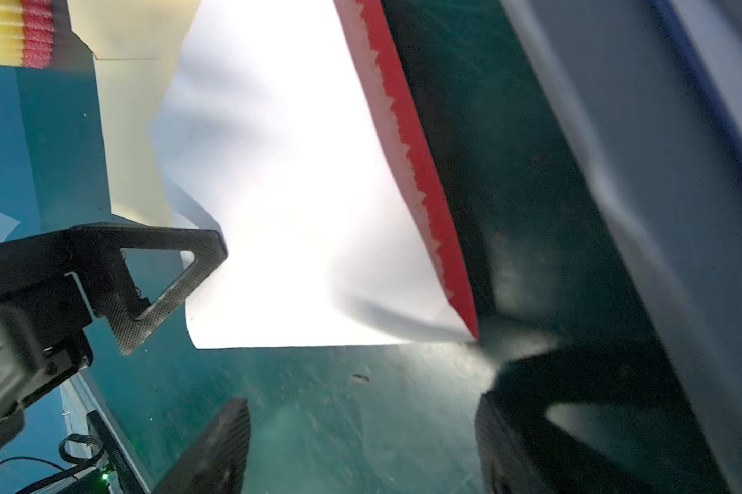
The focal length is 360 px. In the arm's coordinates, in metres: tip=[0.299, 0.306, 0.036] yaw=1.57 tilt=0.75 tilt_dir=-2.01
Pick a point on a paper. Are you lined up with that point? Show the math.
Paper: pixel (274, 165)
Going straight down, the gripper lands at: (404, 374)
Error right in the picture ≈ -0.051 m
Error up in the picture ≈ 0.061 m
Picture right, in the arm's axes = (cos(yaw), sin(yaw)) = (cos(1.57), sin(1.57)) = (0.001, 1.000)
Picture up, in the arm's axes = (-sin(yaw), cos(yaw)) = (-1.000, 0.001)
Move = error right × picture right + error up × picture up = -0.051 × (0.001, 1.000) + 0.061 × (-1.000, 0.001) = (-0.061, -0.051) m
Goal = tip + move = (0.299, 0.306) + (-0.061, -0.051) = (0.238, 0.255) m
Length of the move = √((-0.061)² + (-0.051)²) = 0.080 m
Lined up (within 0.02 m)? 0.080 ≥ 0.02, so no
